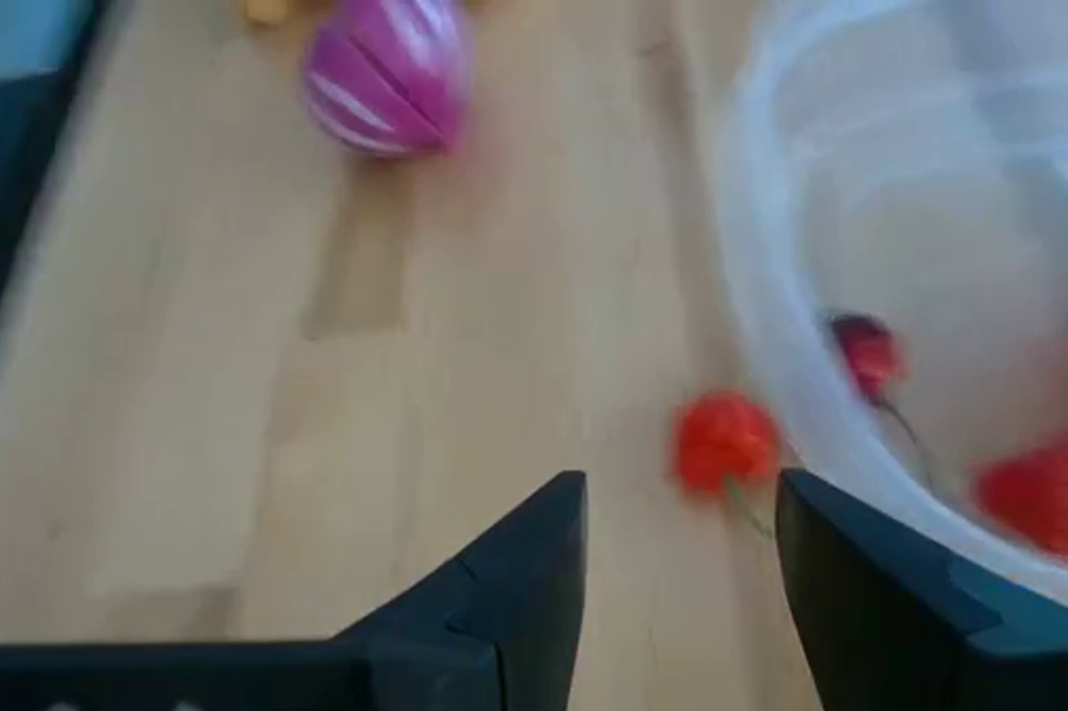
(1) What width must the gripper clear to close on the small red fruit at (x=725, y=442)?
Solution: I'd put it at 2.6 cm.
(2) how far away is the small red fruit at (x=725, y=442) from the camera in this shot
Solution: It's roughly 16.1 cm from the lens.
